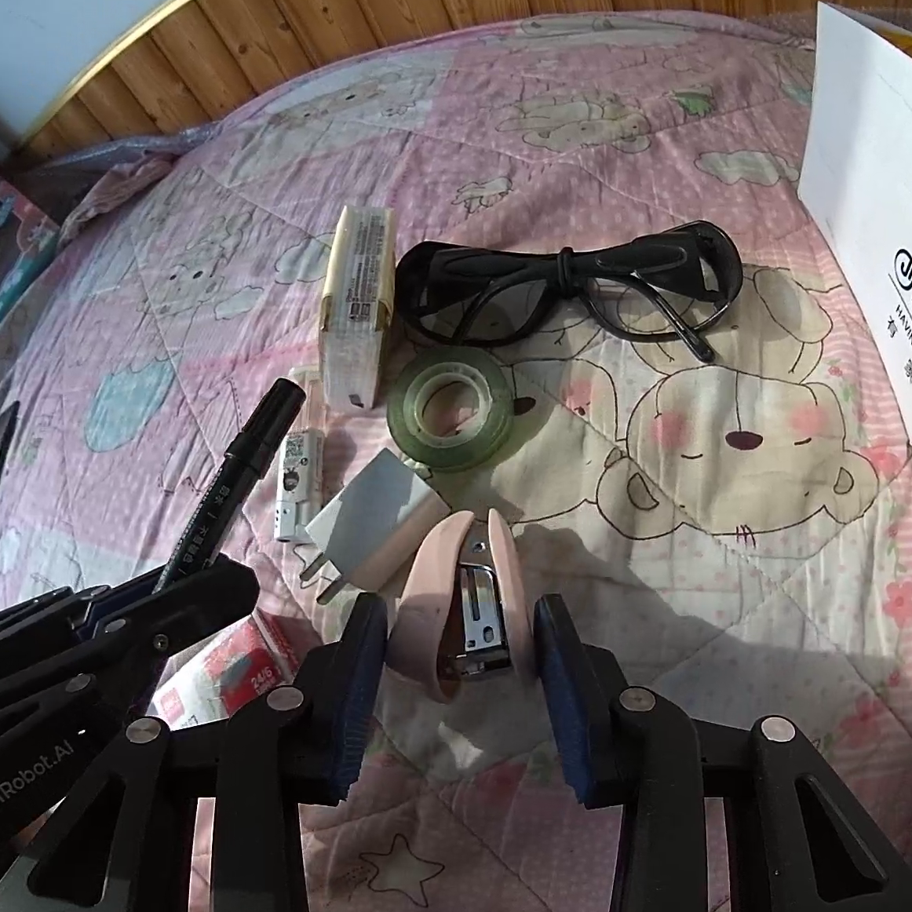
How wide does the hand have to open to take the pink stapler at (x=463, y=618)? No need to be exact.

Around 31 mm across.

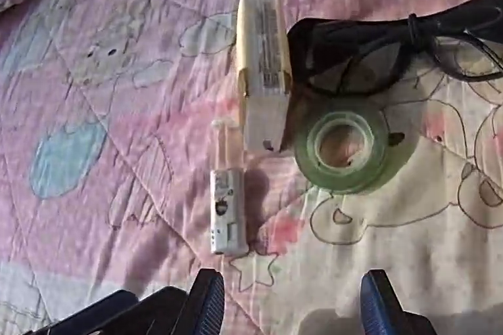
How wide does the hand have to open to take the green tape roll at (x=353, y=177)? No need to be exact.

Around 47 mm across.

